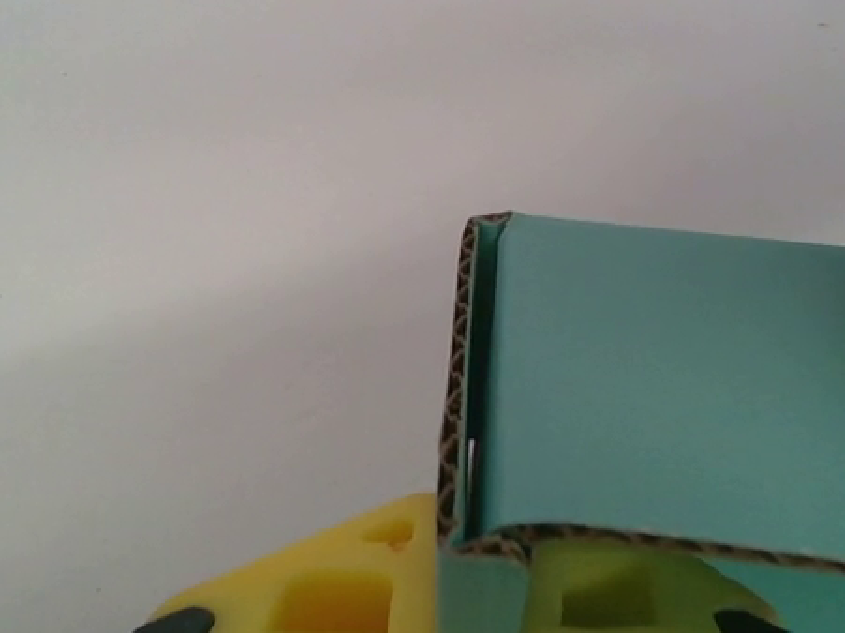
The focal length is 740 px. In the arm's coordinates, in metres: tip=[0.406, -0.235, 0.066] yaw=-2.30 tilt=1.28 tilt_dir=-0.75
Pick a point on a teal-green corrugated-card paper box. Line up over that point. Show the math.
Teal-green corrugated-card paper box: at (757, 409)
Spot straight below the gripper: (473, 530)
Error right in the image ~ 0.030 m
Error up in the image ~ 0.004 m
Image right, in the arm's axes = (cos(yaw), sin(yaw)) = (cos(-2.30), sin(-2.30)) = (-0.666, -0.746)
Image up, in the arm's axes = (-sin(yaw), cos(yaw)) = (0.746, -0.666)
Move = error right * image right + error up * image up = 0.030 * (-0.666, -0.746) + 0.004 * (0.746, -0.666) = (-0.017, -0.025) m
Target = tip + move = (0.406, -0.235) + (-0.017, -0.025) = (0.389, -0.260) m
Distance to move = sqrt((-0.017)**2 + (-0.025)**2) = 0.030 m
Lined up already (within 0.02 m)? 0.030 >= 0.02, so no
